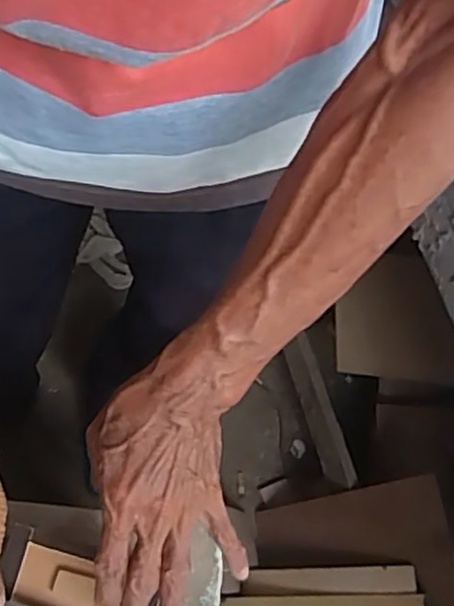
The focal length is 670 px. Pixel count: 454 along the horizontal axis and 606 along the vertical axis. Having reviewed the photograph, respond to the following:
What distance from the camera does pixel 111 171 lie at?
1.460 ft

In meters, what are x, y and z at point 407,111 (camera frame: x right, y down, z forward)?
(0.075, -0.079, 0.309)

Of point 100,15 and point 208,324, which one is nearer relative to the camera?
point 100,15

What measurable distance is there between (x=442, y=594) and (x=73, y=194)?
0.673 meters

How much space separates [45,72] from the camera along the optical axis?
1.226ft

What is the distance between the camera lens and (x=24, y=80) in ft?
1.265

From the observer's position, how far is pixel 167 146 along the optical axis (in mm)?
426

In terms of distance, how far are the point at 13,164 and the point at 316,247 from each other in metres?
0.226

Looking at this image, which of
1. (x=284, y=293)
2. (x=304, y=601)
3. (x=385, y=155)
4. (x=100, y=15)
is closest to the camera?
(x=100, y=15)

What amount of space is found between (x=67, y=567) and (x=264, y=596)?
590 millimetres

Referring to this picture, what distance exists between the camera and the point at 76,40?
0.993ft

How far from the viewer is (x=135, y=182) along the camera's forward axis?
1.503 ft

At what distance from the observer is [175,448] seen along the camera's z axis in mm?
388

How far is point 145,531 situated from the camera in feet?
1.265

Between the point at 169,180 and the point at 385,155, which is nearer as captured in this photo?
the point at 385,155

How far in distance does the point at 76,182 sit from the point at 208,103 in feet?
0.390

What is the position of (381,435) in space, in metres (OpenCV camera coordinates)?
(0.244, 0.215, 1.084)

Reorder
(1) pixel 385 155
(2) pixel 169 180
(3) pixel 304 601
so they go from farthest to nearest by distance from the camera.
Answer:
(3) pixel 304 601 > (2) pixel 169 180 > (1) pixel 385 155

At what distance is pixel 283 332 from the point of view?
370 mm

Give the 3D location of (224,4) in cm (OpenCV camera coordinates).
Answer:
(-0.3, -11.1, 27.2)

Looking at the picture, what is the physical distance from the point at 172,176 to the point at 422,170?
7.32 inches

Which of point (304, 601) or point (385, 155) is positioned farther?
point (304, 601)

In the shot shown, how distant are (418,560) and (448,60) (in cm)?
72.1
